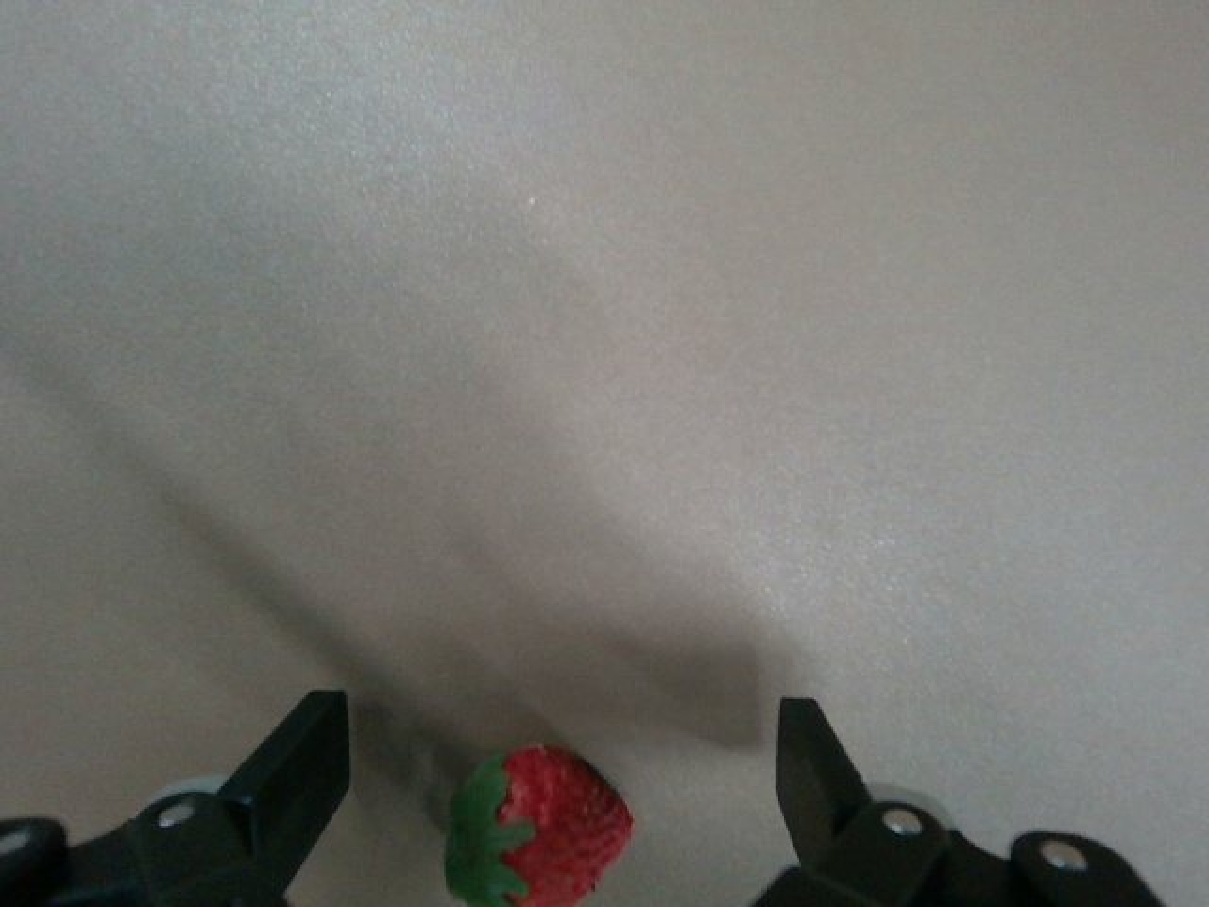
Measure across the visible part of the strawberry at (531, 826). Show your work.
Actual size: about 3.6 cm
Edge pixels: (452, 826), (631, 826)
Apparent size = 631 - 452 = 179 px
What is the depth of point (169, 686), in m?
0.149
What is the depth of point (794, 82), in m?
0.147
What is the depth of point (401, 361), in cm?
14.8
